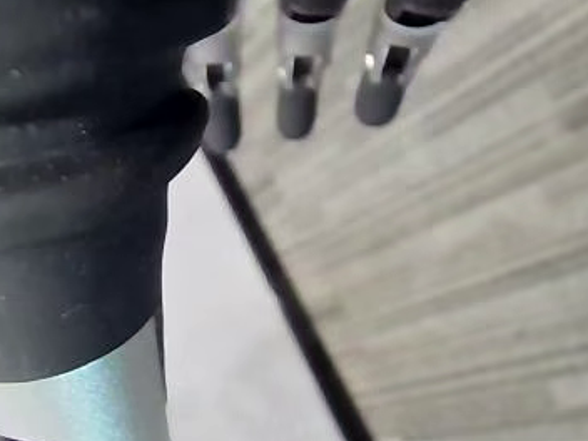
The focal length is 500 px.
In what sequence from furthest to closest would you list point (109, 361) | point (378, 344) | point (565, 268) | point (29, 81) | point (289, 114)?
point (378, 344) > point (565, 268) > point (289, 114) > point (109, 361) > point (29, 81)

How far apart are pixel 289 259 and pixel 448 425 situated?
0.317m

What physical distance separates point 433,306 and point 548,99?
11.38 inches

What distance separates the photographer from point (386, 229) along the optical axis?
0.693 metres

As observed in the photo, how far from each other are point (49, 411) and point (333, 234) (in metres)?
0.689

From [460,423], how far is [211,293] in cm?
37.4

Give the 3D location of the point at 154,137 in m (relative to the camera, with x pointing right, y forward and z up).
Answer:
(-0.016, 0.058, 0.010)

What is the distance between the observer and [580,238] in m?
0.555

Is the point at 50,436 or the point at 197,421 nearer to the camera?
the point at 50,436

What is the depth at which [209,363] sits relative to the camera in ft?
2.223

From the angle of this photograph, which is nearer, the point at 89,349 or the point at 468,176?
the point at 89,349

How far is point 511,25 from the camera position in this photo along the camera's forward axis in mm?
540

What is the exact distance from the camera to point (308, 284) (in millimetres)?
806

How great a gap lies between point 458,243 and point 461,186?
7.2cm

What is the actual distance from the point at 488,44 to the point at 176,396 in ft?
1.799

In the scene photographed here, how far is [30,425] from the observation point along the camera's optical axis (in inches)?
2.58

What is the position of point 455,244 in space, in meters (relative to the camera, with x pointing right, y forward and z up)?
(0.198, 0.639, -0.029)

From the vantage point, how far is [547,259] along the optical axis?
58.1 cm

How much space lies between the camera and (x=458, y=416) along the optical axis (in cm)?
70.0

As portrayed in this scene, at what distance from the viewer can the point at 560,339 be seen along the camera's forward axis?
0.595 m

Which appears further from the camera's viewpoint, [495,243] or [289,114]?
[495,243]

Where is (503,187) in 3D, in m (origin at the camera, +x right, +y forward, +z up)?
(0.237, 0.587, 0.038)

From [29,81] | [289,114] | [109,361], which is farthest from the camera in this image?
[289,114]
